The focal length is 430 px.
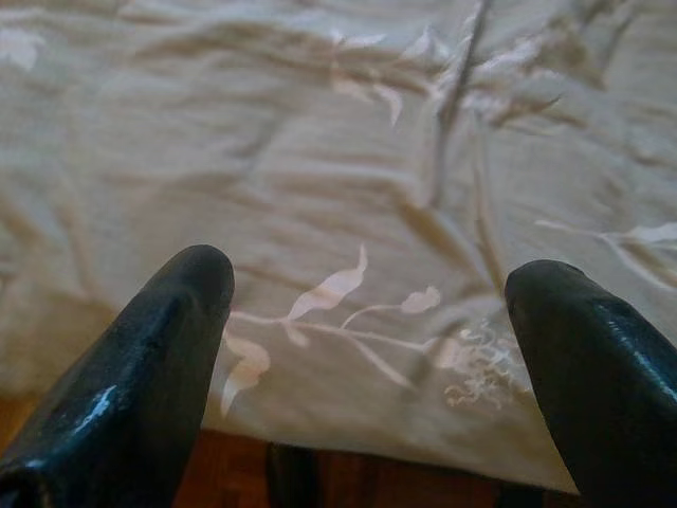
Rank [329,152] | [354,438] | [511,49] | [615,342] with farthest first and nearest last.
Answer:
1. [511,49]
2. [329,152]
3. [354,438]
4. [615,342]

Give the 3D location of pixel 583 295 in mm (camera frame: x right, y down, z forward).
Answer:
(44, 8, 77)

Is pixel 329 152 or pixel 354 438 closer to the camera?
pixel 354 438

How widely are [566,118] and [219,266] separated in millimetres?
358

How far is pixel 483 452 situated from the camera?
0.947 feet

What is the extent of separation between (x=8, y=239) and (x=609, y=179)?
1.439 ft

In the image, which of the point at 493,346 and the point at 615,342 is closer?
the point at 615,342

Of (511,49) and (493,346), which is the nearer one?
(493,346)

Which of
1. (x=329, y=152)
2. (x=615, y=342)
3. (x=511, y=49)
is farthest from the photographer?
(x=511, y=49)

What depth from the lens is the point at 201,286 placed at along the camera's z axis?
0.275 ft

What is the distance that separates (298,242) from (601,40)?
34.2cm

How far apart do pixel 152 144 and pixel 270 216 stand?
0.10 meters

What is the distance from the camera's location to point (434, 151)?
1.074 ft

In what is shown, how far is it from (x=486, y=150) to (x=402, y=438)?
8.77 inches

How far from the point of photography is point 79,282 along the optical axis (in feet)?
0.89

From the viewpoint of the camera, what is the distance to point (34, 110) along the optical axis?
0.30 metres

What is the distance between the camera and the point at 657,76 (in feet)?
1.26

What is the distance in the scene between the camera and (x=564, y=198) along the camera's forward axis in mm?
330

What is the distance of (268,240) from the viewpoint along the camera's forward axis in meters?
0.29

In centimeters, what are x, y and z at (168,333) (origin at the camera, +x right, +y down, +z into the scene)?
(-2.7, 1.2, 6.6)

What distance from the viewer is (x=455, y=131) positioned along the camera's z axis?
1.101 feet

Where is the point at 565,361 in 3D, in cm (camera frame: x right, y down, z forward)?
(4.2, 2.0, 7.9)

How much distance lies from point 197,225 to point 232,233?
0.02 metres
